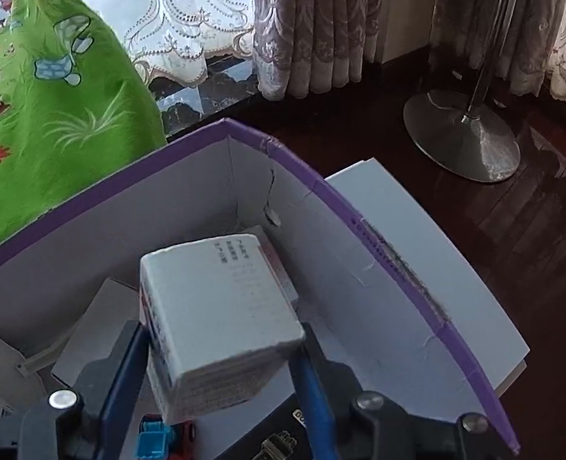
Using depth, how far is the spot at (119, 387) from the spot at (178, 117)? Measured in 3D, the distance from the spot at (119, 387) to the spot at (178, 117) is 99.2 cm.
What depth does the camera see the spot at (114, 203) at? Looking through the camera, the spot at (114, 203) is about 19.9 cm away.
Which one is closer up, the spot at (21, 131) or the spot at (119, 387)? Of the spot at (119, 387) and the spot at (21, 131), the one nearer the lens is the spot at (119, 387).
Could you figure out which of the spot at (178, 117) and the spot at (74, 227) is farther away? Between the spot at (74, 227) and the spot at (178, 117), the one that lies farther from the camera is the spot at (178, 117).
In this photo, does the spot at (146, 123) lie less than 11 cm from the point the shot was taken from? Yes or no? No.
